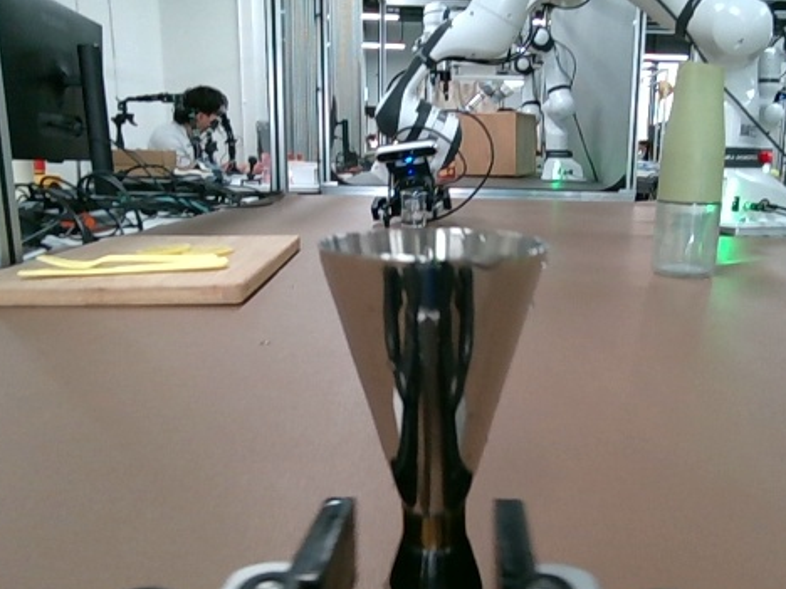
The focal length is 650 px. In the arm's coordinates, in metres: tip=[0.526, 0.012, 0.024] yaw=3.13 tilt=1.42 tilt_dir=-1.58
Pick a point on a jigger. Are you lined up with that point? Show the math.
Jigger: at (430, 333)
Where the gripper would land if lowered straight down: (422, 535)
Gap right in the picture ≈ 0.004 m
Gap up in the picture ≈ -0.028 m (as if seen from straight overhead; perspective puts the point's pixel above the landing spot)
Picture right, in the arm's axes = (cos(yaw), sin(yaw)) = (cos(3.13), sin(3.13)) = (-1.000, 0.012)
Picture up, in the arm's axes = (-sin(yaw), cos(yaw)) = (-0.012, -1.000)
Move = gap right × picture right + gap up × picture up = 0.004 × (-1.000, 0.012) + (-0.028) × (-0.012, -1.000) = (-0.004, 0.028) m
Goal = tip + move = (0.526, 0.012) + (-0.004, 0.028) = (0.522, 0.040) m
Distance to move = √((-0.004)² + 0.028²) = 0.028 m
Lined up (within 0.02 m)? 0.028 ≥ 0.02, so no
